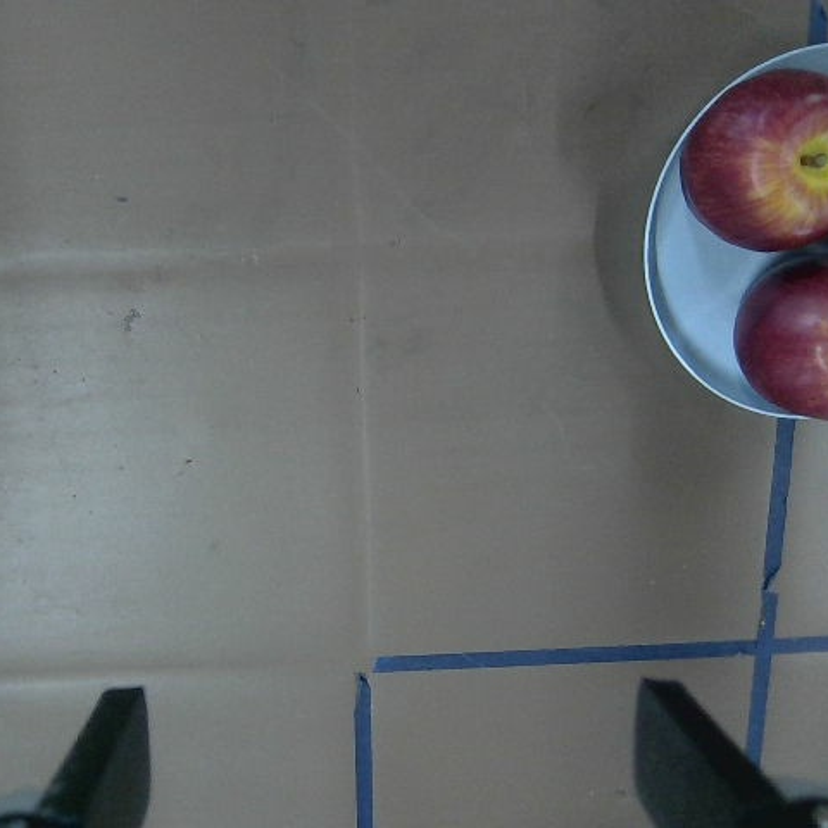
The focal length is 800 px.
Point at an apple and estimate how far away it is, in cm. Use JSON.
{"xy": [778, 159], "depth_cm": 33.3}
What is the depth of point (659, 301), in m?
0.41
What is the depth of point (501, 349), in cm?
42.0
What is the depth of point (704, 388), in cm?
42.6
